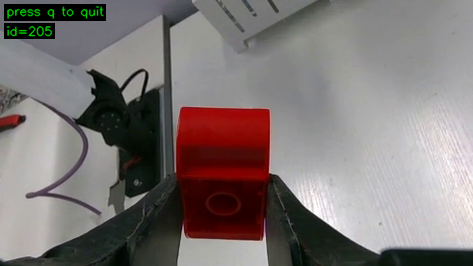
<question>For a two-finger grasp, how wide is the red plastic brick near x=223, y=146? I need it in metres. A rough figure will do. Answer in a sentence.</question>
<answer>In reality, the red plastic brick near x=223, y=146 is 0.03 m wide.</answer>
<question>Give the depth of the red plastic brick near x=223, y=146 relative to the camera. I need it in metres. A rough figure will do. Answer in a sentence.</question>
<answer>The estimated depth of the red plastic brick near x=223, y=146 from the camera is 0.13 m.</answer>
